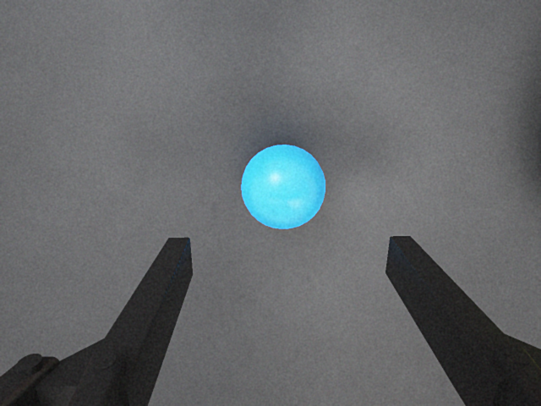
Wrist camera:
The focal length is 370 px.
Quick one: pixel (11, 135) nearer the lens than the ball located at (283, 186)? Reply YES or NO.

NO.

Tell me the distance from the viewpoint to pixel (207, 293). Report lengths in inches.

10.1 inches.

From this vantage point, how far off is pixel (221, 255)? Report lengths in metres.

0.245 metres.

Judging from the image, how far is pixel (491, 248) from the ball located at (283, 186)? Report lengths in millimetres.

159 millimetres.

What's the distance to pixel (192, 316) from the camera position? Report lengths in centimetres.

26.2 centimetres.

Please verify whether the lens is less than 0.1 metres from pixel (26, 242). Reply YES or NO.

NO.

